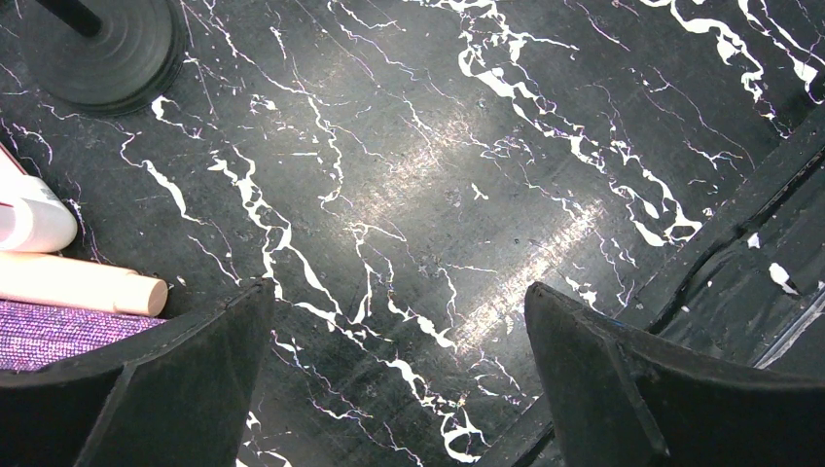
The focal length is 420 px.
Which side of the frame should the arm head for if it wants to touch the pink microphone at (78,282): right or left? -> Left.
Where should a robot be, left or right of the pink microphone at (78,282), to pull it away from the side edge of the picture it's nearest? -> Right.
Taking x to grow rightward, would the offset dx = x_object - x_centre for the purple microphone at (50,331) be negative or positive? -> Negative.
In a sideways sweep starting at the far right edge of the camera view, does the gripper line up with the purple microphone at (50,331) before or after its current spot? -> After.
